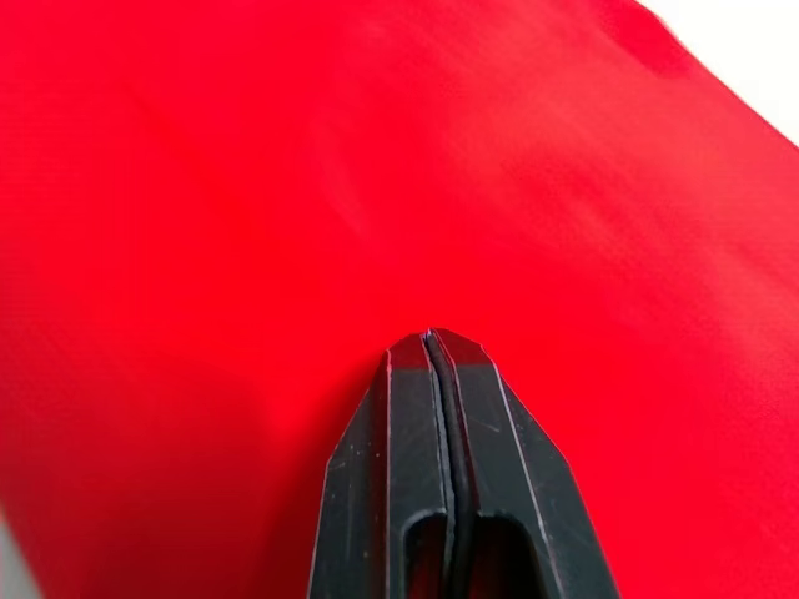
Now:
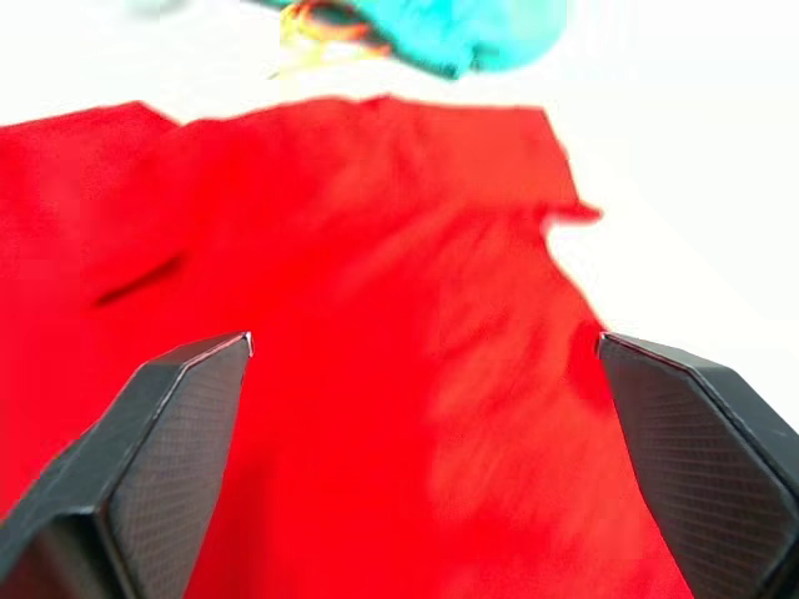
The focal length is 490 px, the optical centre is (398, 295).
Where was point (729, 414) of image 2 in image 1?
on the gripper
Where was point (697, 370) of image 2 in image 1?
on the gripper
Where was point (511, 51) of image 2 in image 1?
out of view
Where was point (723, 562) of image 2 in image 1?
on the gripper
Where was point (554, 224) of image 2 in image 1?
out of view
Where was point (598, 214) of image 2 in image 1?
out of view
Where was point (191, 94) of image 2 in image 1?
out of view
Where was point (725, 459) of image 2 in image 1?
on the gripper
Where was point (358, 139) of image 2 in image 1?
out of view
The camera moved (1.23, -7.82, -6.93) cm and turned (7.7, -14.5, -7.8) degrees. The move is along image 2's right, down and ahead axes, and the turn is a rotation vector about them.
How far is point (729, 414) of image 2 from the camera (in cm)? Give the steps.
In image 1: it moves with the camera, so can't triangulate
Depth ≈ 6.5 cm
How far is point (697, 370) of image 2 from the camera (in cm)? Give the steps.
In image 1: it moves with the camera, so can't triangulate
Depth ≈ 7.3 cm
